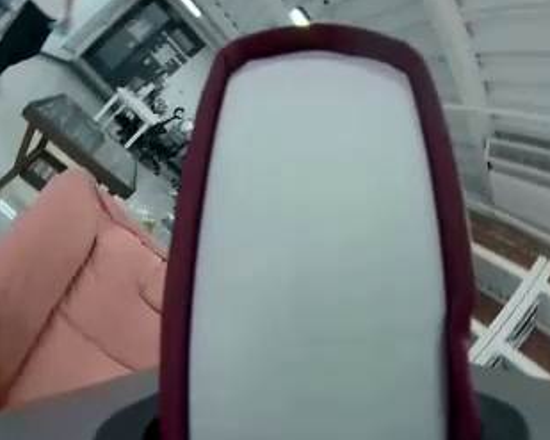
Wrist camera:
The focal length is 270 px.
In camera coordinates, the point at (x=506, y=20) has a depth of 1.08 m.
A straight line from the point at (x=72, y=202) to the point at (x=145, y=282) would be 0.19 m long.
Seen from the camera, of the point at (x=509, y=157) and the point at (x=72, y=202) the further one is the point at (x=509, y=157).
Between the point at (x=98, y=22) and the point at (x=150, y=225), the one more in the foreground is the point at (x=150, y=225).
Comparing the point at (x=490, y=246) and the point at (x=145, y=282), the smaller distance from the camera belongs to the point at (x=145, y=282).
